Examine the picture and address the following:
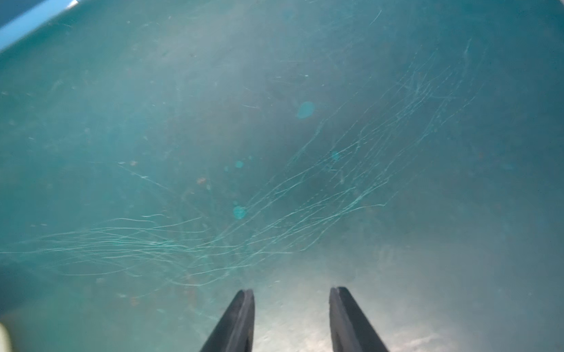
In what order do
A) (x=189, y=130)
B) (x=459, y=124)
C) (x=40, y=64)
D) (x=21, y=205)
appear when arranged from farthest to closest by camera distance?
(x=40, y=64) > (x=21, y=205) > (x=189, y=130) > (x=459, y=124)

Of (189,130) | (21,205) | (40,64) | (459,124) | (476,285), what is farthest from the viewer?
(40,64)

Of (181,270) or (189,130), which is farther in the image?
(189,130)

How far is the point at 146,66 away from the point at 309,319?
1.120 ft

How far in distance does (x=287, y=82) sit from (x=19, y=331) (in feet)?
1.329

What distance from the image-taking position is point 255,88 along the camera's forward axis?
260 millimetres

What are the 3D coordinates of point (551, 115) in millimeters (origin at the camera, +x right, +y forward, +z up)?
(225, 187, 46)

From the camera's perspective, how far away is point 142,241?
25.3cm

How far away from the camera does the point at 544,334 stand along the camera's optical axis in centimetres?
16.1

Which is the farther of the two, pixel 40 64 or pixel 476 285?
pixel 40 64

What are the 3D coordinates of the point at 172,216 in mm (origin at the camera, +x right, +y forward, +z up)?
(-118, 251, -41)

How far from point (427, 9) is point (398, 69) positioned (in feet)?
0.225

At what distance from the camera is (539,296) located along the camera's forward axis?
0.544ft

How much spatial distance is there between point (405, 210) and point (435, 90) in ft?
0.361

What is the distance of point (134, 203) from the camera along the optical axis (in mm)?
266

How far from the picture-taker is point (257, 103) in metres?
0.256

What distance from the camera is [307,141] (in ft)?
0.764

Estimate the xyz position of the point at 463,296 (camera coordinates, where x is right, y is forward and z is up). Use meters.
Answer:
(0.142, 0.177, -0.088)

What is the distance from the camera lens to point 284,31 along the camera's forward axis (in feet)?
0.876

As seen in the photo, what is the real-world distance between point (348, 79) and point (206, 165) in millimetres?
173

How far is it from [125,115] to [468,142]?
0.380 metres

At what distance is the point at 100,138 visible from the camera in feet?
0.982

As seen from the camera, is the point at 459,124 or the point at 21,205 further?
the point at 21,205
